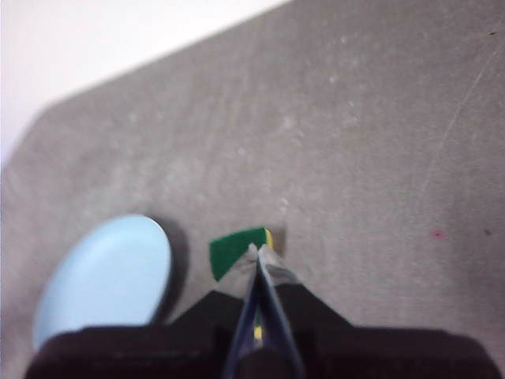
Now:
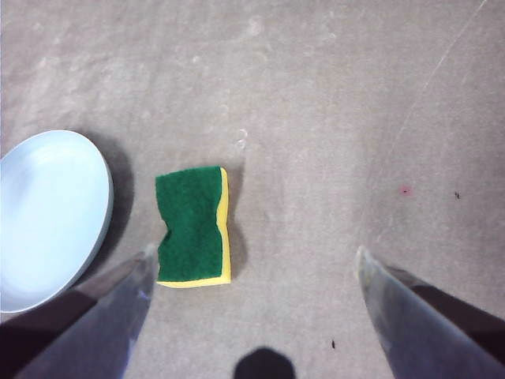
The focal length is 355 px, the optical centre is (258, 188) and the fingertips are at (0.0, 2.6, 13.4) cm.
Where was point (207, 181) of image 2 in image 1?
[254, 240]
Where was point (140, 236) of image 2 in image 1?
[195, 300]
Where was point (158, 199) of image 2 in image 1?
[211, 261]
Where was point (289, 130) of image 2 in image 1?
[324, 195]
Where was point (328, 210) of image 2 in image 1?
[367, 259]
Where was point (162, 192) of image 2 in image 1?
[215, 254]
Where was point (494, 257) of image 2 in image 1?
out of view
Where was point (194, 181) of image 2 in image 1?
[242, 241]
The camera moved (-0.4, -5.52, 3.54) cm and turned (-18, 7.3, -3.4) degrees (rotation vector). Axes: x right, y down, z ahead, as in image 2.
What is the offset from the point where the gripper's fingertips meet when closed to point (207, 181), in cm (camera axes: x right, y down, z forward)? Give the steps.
Same point in image 1: (254, 240)
Lens distortion: small
With the camera's turn undone = (254, 240) rotated by (18, -7.3, 3.4) degrees = (208, 126)
Parallax in y = 126 - 181 = -55 px
Pixels from centre = 126 - 188 = -62 px
Depth = (focal length * move down - pixels from centre * move ahead) / parallax = (355 * (-5.52) - (-62) * 3.54) / (-55) = (-1959.6 - (-219.48)) / (-55) = -1740.12 / (-55) = 31.6 cm
Right of the camera = (x - centre x) * depth / focal length = (207 - 258) * 31.6 / 355 = -4.5 cm
Down from the camera = (y - centre y) * depth / focal length = (181 - 188) * 31.6 / 355 = -0.6 cm
From the fingertips = (right, down, depth) - fingertips = (-4.5, -0.6, 31.6) - (0.0, 2.6, 13.4) = (-4.5, -3.2, 18.2) cm
Would closing now pinch that exact spot? no
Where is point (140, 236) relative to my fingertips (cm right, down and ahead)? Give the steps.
Same point in image 1: (195, 300)
Lens distortion: small
With the camera's turn undone = (195, 300) rotated by (18, -7.3, 3.4) degrees = (148, 181)
Parallax in y = 181 - 236 = -55 px
Pixels from centre = 181 - 188 = -7 px
Depth = (focal length * move down - pixels from centre * move ahead) / parallax = (355 * (-5.52) - (-7) * 3.54) / (-55) = (-1959.6 - (-24.78)) / (-55) = -1934.82 / (-55) = 35.2 cm
Right of the camera = (x - centre x) * depth / focal length = (140 - 258) * 35.2 / 355 = -11.7 cm
Down from the camera = (y - centre y) * depth / focal length = (236 - 188) * 35.2 / 355 = 4.8 cm
From the fingertips = (right, down, depth) - fingertips = (-11.7, 4.8, 35.2) - (0.0, 2.6, 13.4) = (-11.7, 2.2, 21.8) cm
Would closing now pinch that exact spot? no
